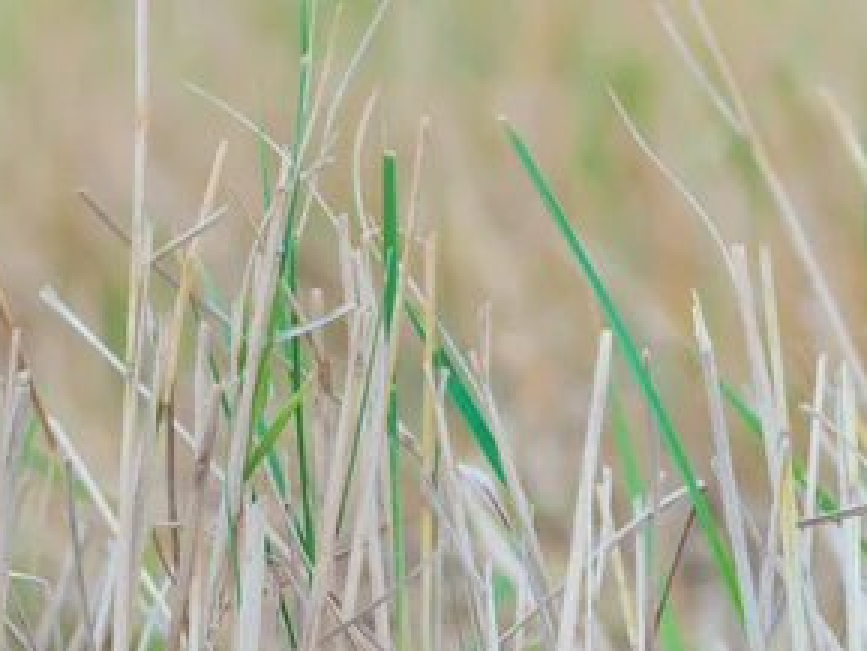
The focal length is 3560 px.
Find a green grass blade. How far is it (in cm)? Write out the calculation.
Position in the image: (640, 379)
Edge pixels: (514, 133), (742, 619)
Span in pixels = sqrt((742 - 514)**2 + (619 - 133)**2) = 537 px
Physical span ~ 18.8 cm
Depth = focal length * physical span / span in pixels = 3560 * 18.8 / 537 = 124.6 cm
